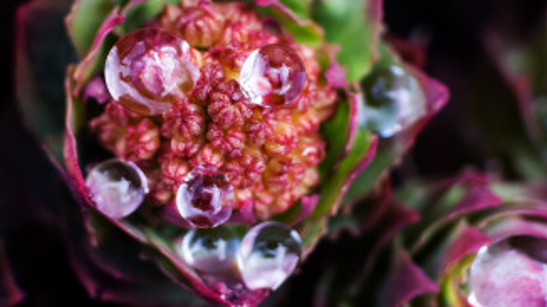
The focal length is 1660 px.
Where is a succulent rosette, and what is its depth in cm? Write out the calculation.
Pixel: (218, 103)
Endpoints: (20, 106), (443, 93)
Size in the image = √((443 − 20)² + (106 − 93)²) = 423 px
Actual size ≈ 2.2 cm
Distance from the camera = focal length × actual size ÷ size in the image = 1660 × 2.2 ÷ 423 = 8.6 cm
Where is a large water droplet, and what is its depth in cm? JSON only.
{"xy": [526, 286], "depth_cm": 8.6}
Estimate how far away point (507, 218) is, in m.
0.090
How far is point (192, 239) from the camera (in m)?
0.084
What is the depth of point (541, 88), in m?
0.104
